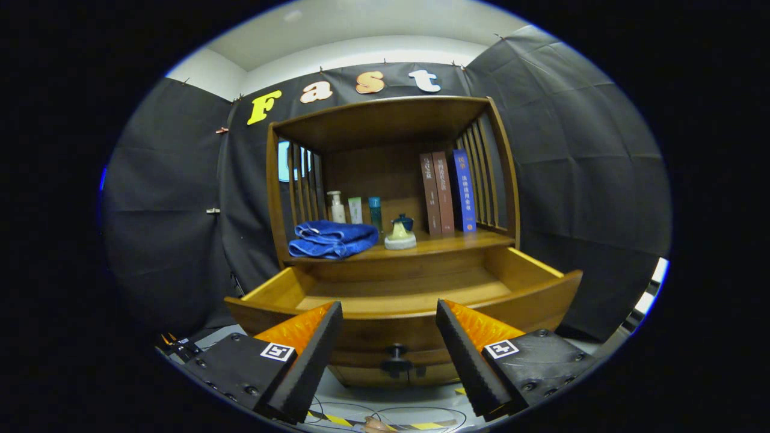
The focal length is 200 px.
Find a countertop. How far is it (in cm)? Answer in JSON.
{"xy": [446, 242], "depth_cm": 45.6}
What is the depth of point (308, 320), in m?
0.106
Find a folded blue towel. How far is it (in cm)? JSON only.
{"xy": [331, 239], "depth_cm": 43.3}
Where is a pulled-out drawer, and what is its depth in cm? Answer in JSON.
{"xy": [397, 294], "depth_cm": 41.9}
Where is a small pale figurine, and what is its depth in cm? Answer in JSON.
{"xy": [400, 238], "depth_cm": 44.7}
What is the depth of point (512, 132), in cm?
76.5
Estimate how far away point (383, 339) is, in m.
0.186
